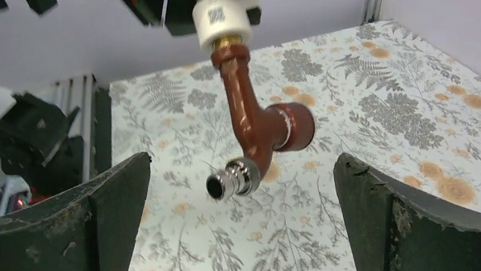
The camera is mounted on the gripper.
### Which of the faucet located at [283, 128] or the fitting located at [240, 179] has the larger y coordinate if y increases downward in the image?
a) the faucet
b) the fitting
b

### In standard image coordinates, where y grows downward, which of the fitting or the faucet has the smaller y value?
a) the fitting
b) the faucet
b

